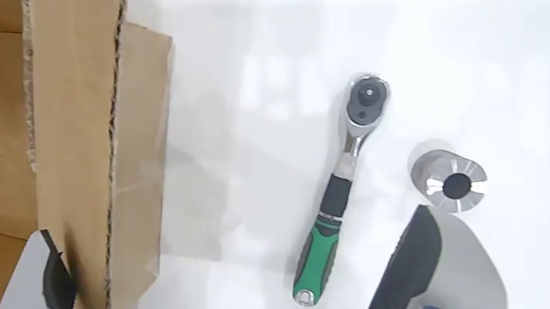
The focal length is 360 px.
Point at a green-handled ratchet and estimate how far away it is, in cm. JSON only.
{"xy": [366, 99], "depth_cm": 26.5}
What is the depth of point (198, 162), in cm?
33.1
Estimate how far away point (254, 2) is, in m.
0.282
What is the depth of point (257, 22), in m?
0.286
